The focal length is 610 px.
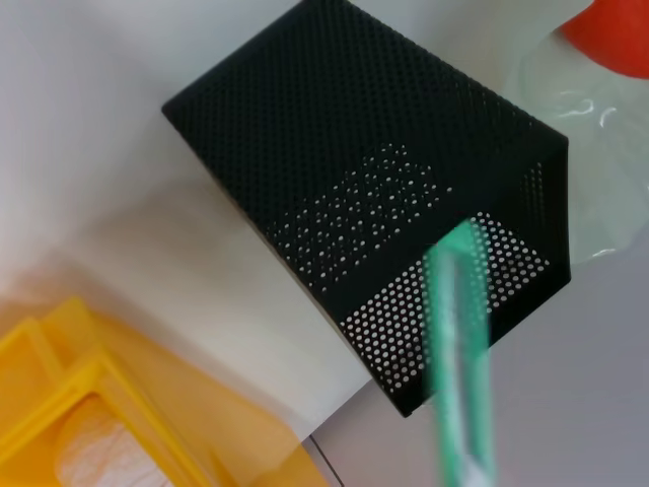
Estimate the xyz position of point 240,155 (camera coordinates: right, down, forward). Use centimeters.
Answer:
(-2.6, -2.6, 17.9)

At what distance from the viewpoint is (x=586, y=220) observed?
34.0 centimetres

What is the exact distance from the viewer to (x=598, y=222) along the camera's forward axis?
0.341 meters

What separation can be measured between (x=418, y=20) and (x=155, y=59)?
0.110m

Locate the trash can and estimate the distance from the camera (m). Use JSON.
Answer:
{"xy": [61, 355], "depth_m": 0.181}

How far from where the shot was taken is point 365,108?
17.0 centimetres

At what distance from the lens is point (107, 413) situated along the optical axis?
0.805ft

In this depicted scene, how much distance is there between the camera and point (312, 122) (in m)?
0.175

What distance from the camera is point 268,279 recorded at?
293 mm

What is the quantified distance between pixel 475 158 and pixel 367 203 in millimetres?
28

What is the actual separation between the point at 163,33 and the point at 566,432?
29.7cm

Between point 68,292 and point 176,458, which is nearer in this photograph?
point 176,458

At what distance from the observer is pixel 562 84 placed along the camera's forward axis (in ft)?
1.060

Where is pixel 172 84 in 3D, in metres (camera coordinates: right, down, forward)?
(-0.053, -0.054, 0.207)

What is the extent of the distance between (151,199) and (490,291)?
12.6 cm

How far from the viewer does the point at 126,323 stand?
0.841 ft

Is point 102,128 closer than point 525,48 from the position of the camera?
Yes

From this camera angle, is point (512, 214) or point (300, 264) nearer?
point (300, 264)

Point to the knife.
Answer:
(461, 355)
